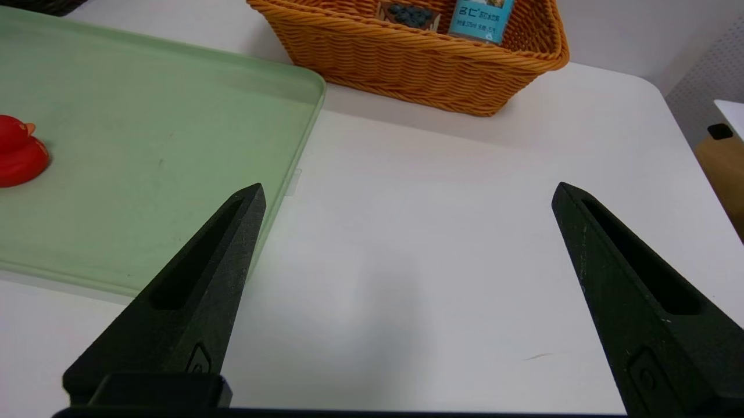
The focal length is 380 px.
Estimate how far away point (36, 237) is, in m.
0.248
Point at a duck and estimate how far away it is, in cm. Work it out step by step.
Pixel: (20, 151)
Endpoints: (25, 123), (25, 182)
Size in the image = 182 - 123 = 59 px
Physical size: about 4.2 cm
Depth = focal length * physical size / size in the image = 380 * 4.2 / 59 = 27.1 cm
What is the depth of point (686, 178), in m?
0.380
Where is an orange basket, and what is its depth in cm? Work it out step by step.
Pixel: (406, 63)
Endpoints: (291, 58), (568, 58)
Size in the image = 568 - 291 = 277 px
Physical size: about 25.9 cm
Depth = focal length * physical size / size in the image = 380 * 25.9 / 277 = 35.5 cm
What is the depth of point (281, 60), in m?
0.416
